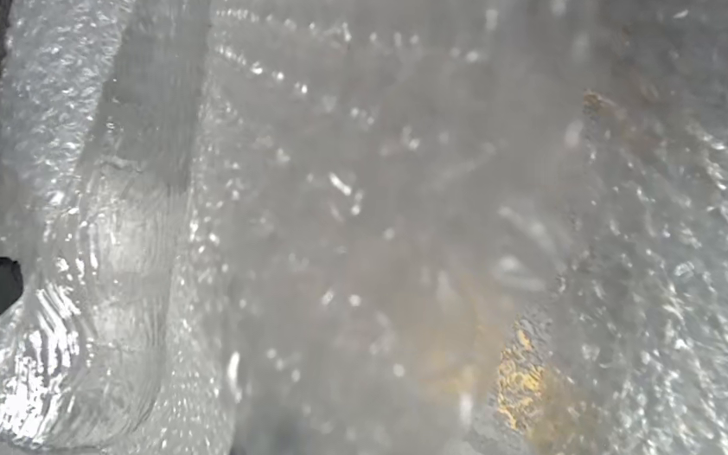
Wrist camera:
(1) Work out how far point [645, 246] is from the camera's viewpoint. Measure in inches.
Solution: 8
(2) Work out how far point [675, 155] is from the camera's viewpoint. Measure in inches.
Solution: 7
(3) Work out how far point [464, 451] is from the camera's viewpoint. Measure in inches.
Solution: 9
(4) Work out how far point [695, 118] is from the camera's viewpoint. Measure in inches.
Solution: 7
